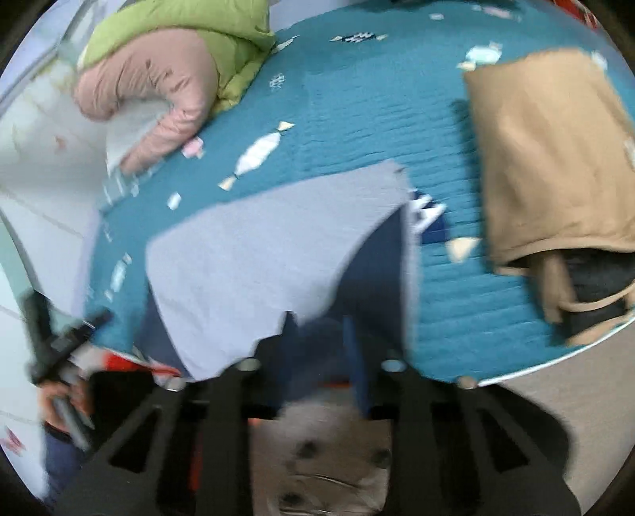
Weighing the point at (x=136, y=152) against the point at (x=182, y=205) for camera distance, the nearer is the point at (x=182, y=205).
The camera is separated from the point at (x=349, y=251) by 255 millimeters.
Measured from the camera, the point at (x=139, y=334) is 367 millimeters away.
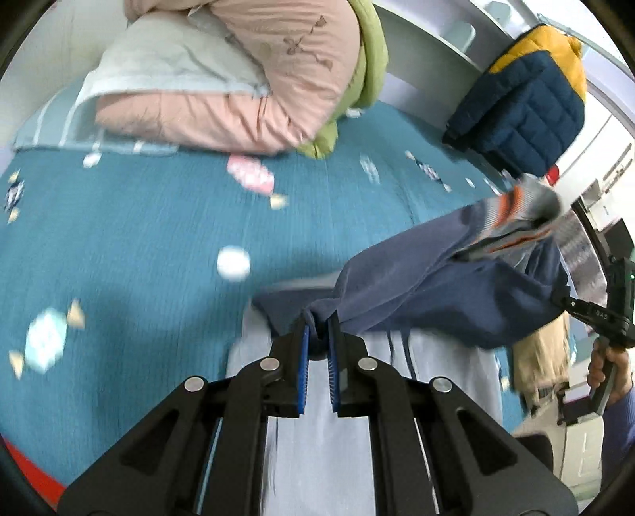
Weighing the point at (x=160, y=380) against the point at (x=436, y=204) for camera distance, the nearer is the point at (x=160, y=380).
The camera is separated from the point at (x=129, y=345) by 190 millimeters.
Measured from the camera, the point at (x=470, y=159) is 877 millimeters away.
